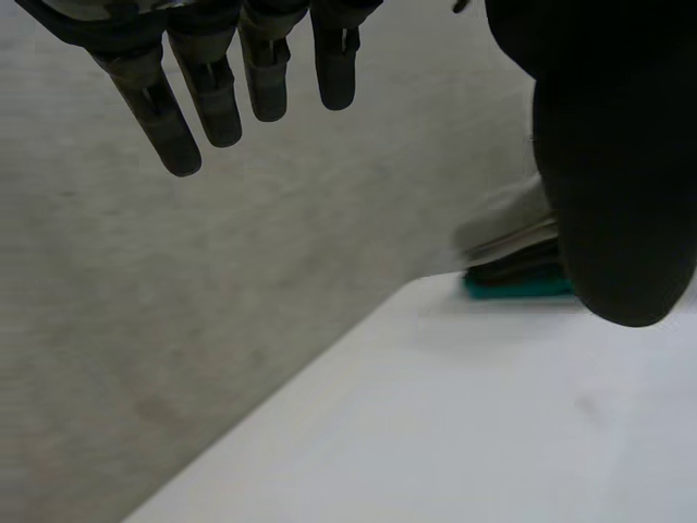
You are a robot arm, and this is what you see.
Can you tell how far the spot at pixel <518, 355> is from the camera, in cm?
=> About 52.6 cm.
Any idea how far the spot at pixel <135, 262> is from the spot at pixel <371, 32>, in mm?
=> Roughly 818 mm.
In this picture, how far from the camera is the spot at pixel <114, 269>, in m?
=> It's 0.608 m away.
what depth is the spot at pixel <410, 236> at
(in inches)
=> Roughly 41.7 in from the viewpoint.
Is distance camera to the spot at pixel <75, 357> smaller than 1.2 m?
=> yes
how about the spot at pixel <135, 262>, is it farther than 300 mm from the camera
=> yes
